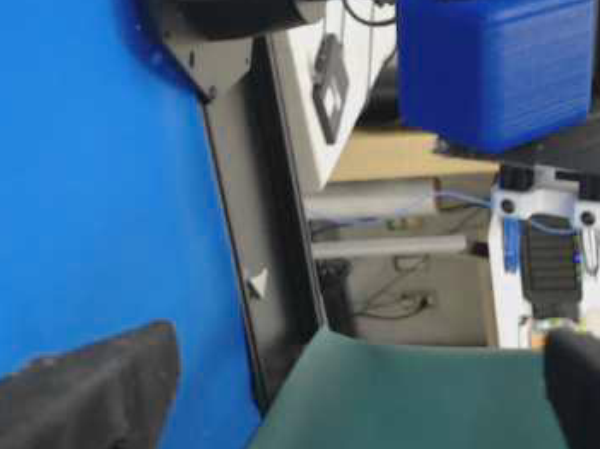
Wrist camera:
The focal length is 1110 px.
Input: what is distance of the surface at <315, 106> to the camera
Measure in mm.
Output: 1167 millimetres
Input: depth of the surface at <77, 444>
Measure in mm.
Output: 118 millimetres
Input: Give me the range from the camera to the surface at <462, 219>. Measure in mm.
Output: 2444 millimetres
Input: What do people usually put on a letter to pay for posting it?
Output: A postage stamp
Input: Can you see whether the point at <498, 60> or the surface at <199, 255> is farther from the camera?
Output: The surface at <199, 255>
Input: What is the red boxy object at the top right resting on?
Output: It's blue, not red, and rests on a dark surface.
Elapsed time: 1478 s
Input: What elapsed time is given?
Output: 1478 s
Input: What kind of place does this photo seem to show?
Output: It looks like an indoor workspace or lab with equipment and cables.
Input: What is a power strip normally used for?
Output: Powering several devices from one outlet
